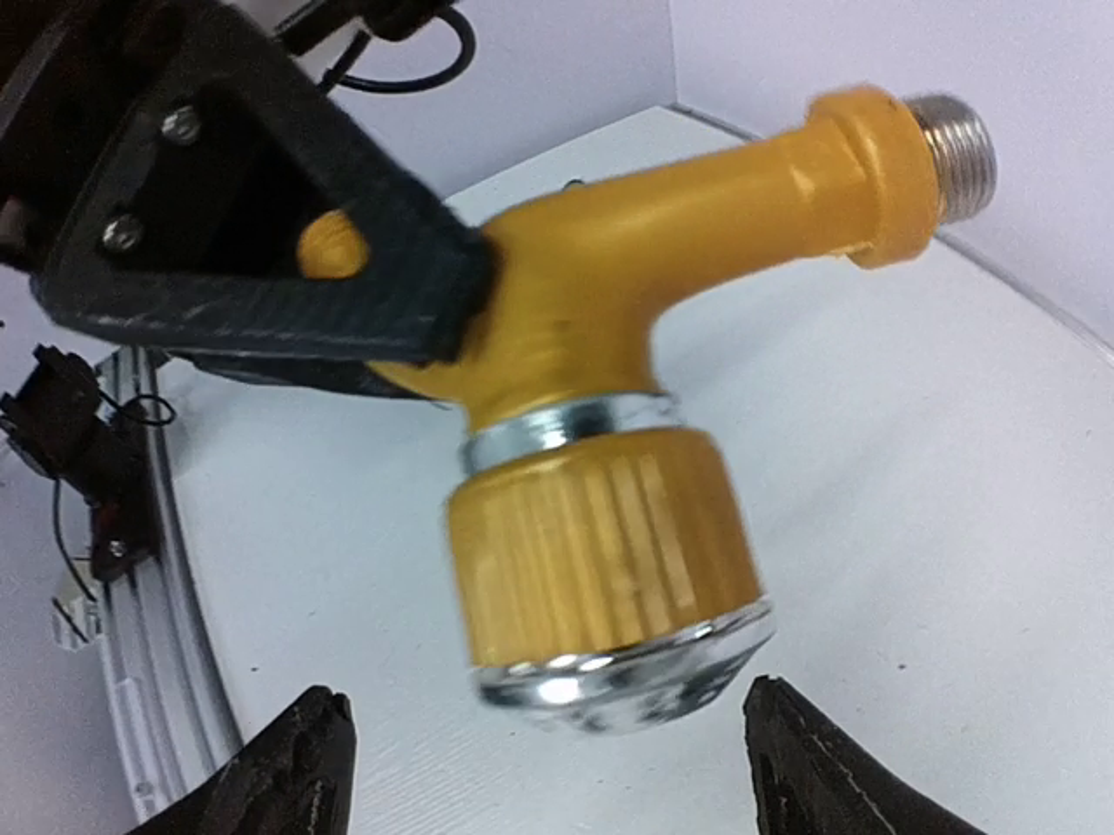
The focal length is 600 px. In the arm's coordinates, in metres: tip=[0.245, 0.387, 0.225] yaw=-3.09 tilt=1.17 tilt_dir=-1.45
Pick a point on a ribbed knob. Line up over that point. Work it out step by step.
Ribbed knob: pixel (601, 566)
Where the gripper would land: (557, 718)
Error right in the picture: about 0.010 m
Error up in the picture: about 0.006 m
Picture right, in the arm's axes = (cos(yaw), sin(yaw)) = (cos(-3.09), sin(-3.09)) = (-0.999, -0.052)
Picture up, in the arm's axes = (-sin(yaw), cos(yaw)) = (0.052, -0.999)
Move = error right * picture right + error up * picture up = 0.010 * (-0.999, -0.052) + 0.006 * (0.052, -0.999) = (-0.010, -0.007) m
Goal = tip + move = (0.245, 0.387) + (-0.010, -0.007) = (0.235, 0.380) m
Length of the move = sqrt((-0.010)^2 + (-0.007)^2) = 0.012 m
Lined up to begin with (within 0.02 m)? 0.012 < 0.02, so yes
